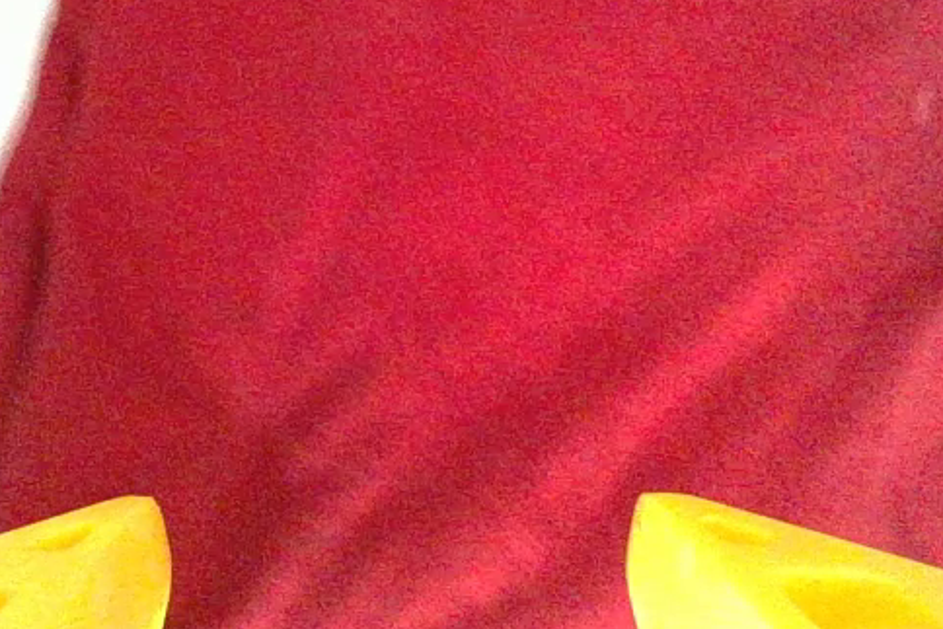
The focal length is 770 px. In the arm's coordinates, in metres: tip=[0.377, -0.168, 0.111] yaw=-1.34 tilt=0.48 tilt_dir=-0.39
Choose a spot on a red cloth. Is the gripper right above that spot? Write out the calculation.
Red cloth: at (503, 164)
Where the gripper would land: (297, 395)
Gap right in the picture ~ 0.046 m
Gap up in the picture ~ 0.049 m
Picture right, in the arm's axes = (cos(yaw), sin(yaw)) = (cos(-1.34), sin(-1.34)) = (0.229, -0.973)
Picture up, in the arm's axes = (-sin(yaw), cos(yaw)) = (0.973, 0.229)
Move = gap right * picture right + gap up * picture up = 0.046 * (0.229, -0.973) + 0.049 * (0.973, 0.229) = (0.058, -0.034) m
New position = tip + move = (0.377, -0.168) + (0.058, -0.034) = (0.435, -0.202) m
Distance to move = sqrt(0.058**2 + (-0.034)**2) = 0.067 m
Lined up (within 0.02 m)? 0.067 >= 0.02, so no
